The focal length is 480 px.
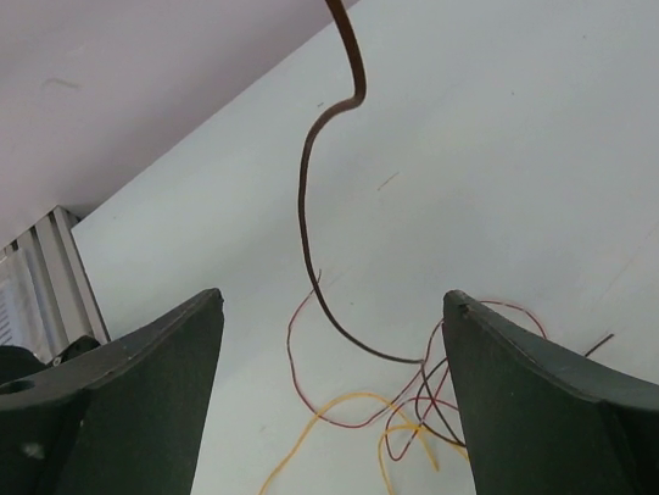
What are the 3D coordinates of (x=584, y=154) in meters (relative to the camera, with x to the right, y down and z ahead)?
(0.215, -0.079, 0.398)

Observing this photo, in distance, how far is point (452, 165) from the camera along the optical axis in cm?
43.8

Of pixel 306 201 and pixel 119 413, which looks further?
pixel 306 201

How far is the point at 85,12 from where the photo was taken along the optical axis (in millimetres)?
491

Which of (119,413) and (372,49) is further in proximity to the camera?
(372,49)

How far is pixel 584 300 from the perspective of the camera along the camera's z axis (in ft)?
1.133

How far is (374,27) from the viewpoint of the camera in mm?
563

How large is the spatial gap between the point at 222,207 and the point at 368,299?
0.202 m

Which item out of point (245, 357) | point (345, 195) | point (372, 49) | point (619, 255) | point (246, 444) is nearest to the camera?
point (619, 255)

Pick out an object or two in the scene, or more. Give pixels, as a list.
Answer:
- dark cable (301, 209)

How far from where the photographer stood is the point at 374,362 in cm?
37.9

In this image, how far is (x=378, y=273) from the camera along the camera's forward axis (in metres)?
0.413

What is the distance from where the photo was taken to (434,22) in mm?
533

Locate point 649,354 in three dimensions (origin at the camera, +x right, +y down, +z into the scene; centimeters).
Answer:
(21.6, 7.2, 31.6)

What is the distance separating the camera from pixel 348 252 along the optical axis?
0.432 m

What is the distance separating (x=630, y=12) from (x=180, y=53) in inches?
18.99

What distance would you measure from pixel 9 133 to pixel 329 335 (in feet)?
1.407

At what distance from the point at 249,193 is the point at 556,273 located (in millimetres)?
308
